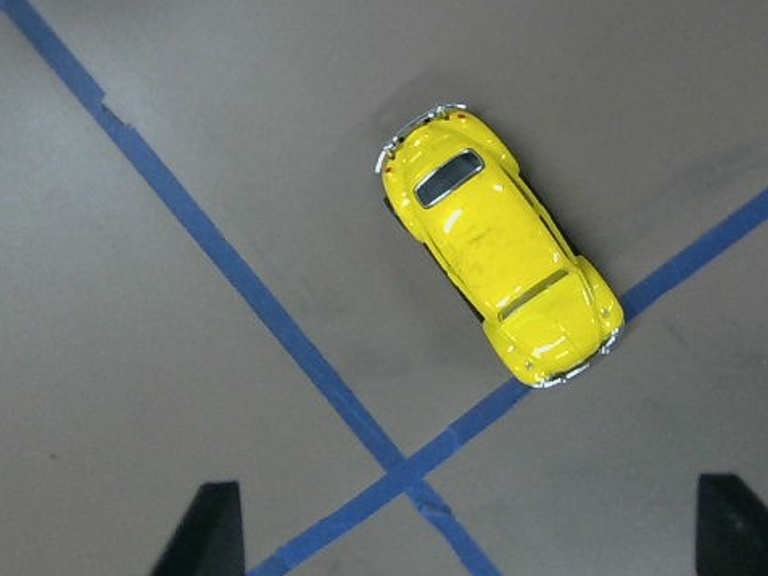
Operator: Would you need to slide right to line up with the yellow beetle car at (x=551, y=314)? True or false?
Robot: true
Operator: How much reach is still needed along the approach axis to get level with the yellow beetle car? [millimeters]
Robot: 111
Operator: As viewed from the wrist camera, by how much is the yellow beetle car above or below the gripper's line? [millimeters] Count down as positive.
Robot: -16
